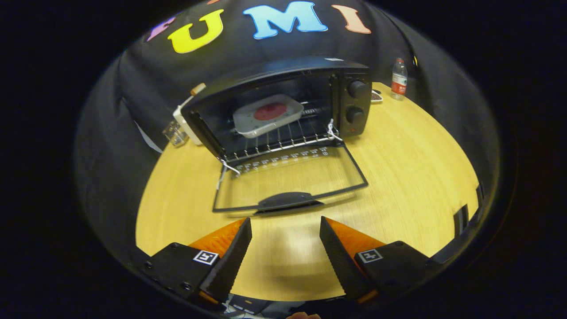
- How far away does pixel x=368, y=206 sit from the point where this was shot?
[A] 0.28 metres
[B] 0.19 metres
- B
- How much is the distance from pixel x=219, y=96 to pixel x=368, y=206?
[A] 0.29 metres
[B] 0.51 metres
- A
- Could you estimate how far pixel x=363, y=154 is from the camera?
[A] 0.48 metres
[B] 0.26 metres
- B
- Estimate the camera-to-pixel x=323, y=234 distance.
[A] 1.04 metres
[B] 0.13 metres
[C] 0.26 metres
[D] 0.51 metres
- B
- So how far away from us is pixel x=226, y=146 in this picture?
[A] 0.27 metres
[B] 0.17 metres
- A
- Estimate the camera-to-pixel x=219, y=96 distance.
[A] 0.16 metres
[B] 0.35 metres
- A
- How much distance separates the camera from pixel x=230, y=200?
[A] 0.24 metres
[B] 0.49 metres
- A
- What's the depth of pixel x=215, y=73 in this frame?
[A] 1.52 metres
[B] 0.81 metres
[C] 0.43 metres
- C
